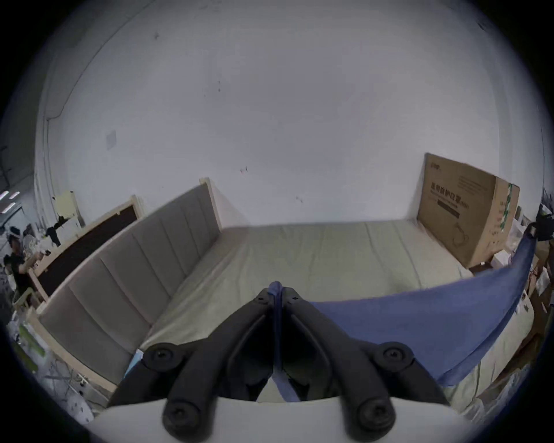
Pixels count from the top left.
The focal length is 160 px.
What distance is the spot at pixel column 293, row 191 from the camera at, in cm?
101.2cm
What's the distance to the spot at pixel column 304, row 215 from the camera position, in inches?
42.4in
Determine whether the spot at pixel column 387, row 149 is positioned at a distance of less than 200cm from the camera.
yes
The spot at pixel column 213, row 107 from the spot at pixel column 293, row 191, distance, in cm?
75.4cm
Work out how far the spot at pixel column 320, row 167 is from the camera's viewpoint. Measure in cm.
92.4cm
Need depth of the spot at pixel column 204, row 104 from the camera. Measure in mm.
806mm
